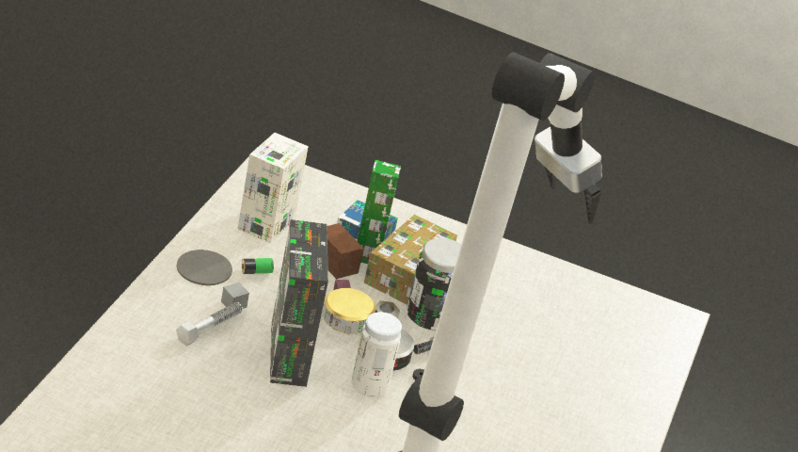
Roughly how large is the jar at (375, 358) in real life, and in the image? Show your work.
True size ≈ 13.5 cm
Edge pixels: (367, 394), (386, 313)
Apparent size = √((386 - 367)² + (394 - 313)²) = 83 px
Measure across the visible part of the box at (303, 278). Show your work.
True size ≈ 25.4 cm
Edge pixels: (284, 383), (314, 222)
Apparent size = √((314 - 284)² + (383 - 222)²) = 164 px
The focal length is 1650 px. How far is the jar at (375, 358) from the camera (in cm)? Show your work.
Depth = focal length × true size / apparent size = 1650 × 13.5 / 83 = 268.4 cm
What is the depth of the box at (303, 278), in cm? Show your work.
Depth = focal length × true size / apparent size = 1650 × 25.4 / 164 = 255.5 cm
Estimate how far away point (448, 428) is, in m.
2.346
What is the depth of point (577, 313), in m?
2.870
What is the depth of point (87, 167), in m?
4.346
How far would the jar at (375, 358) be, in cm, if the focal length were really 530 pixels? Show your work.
Depth = focal length × true size / apparent size = 530 × 13.5 / 83 = 86.2 cm
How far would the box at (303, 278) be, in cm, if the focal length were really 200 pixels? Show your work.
Depth = focal length × true size / apparent size = 200 × 25.4 / 164 = 31.0 cm
